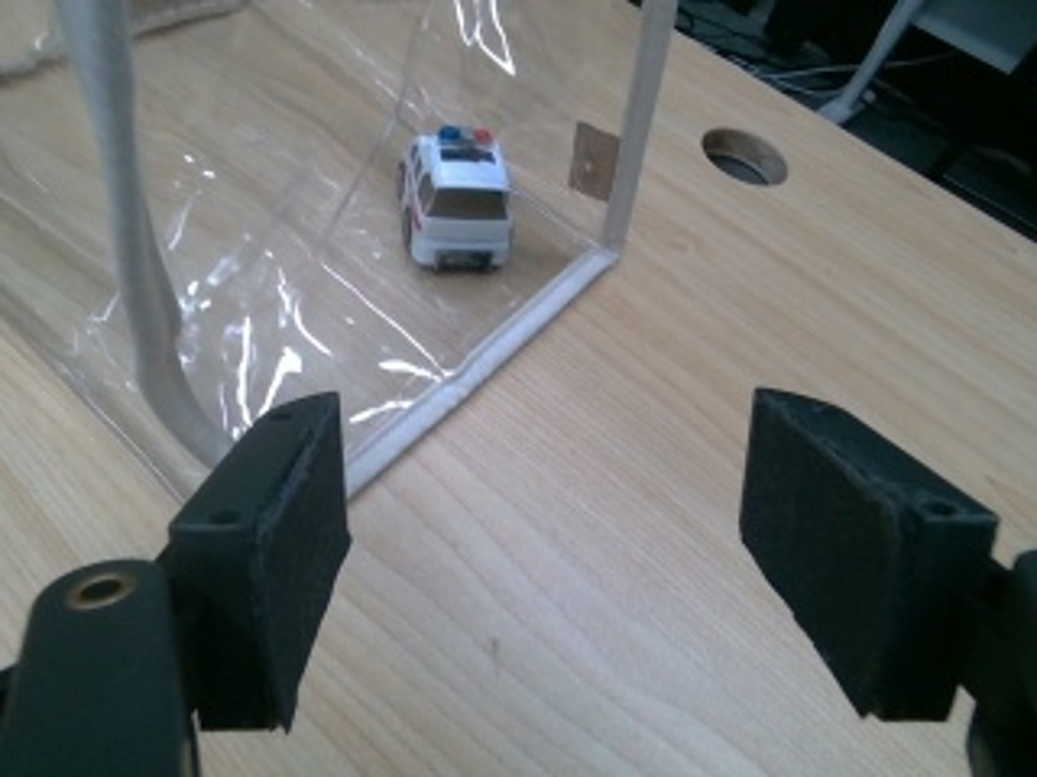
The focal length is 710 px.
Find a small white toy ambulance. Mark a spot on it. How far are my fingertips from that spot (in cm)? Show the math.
Where the fingertips would meet: at (543, 442), depth: about 11.2 cm
Small white toy ambulance: at (452, 169), depth: about 25.8 cm
Ahead = object depth - fingertip depth = 25.8 - 11.2 = 14.6 cm
Right of the fingertips: about -2.2 cm
Down from the fingertips: about -8.9 cm
Straight-line distance = sqrt(ahead^2 + right^2 + down^2) = sqrt(14.6^2 + (-2.2)^2 + (-8.9)^2) = 17.2 cm
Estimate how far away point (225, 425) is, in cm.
22.4
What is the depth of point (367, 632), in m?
0.197
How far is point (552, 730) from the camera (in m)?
0.192
